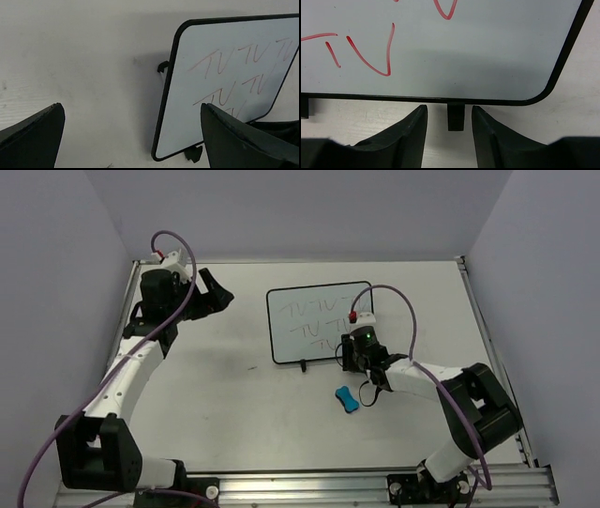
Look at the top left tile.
Query: Could you work out how far sideways the hand has to go to line up with the whiteboard at <227, 83>? (Unit: m)
Result: Right 0.130 meters
Query: For this image, determine the depth of the whiteboard at <227, 83>. (Unit: m)
Result: Around 0.378 meters
